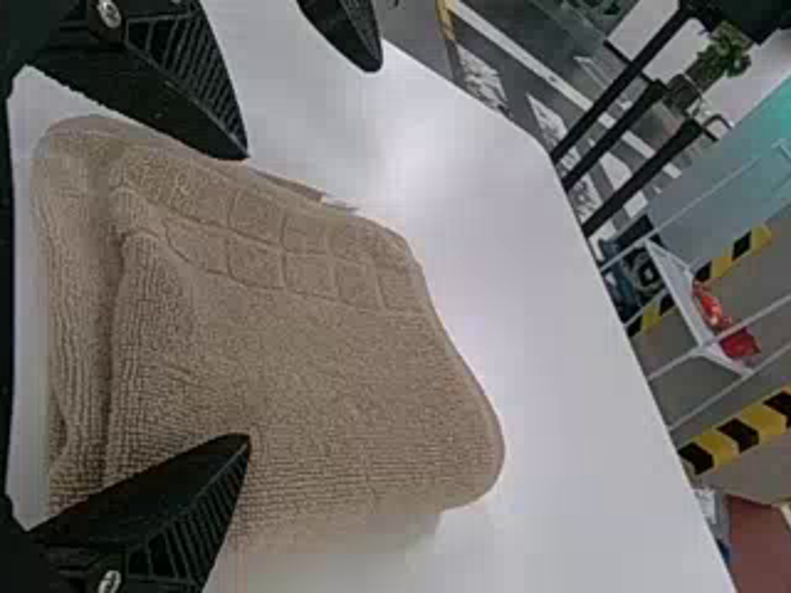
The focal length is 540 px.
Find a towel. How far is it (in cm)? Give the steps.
Position in the image: (245, 322)
Endpoints: (51, 341), (436, 318)
Size in the image = √((436 - 51)² + (341 - 318)²) = 386 px
Physical size ≈ 19.2 cm
Depth = focal length · physical size / size in the image = 540 · 19.2 / 386 = 26.9 cm
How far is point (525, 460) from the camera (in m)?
0.347
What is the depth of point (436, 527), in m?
0.274
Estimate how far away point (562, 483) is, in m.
0.355
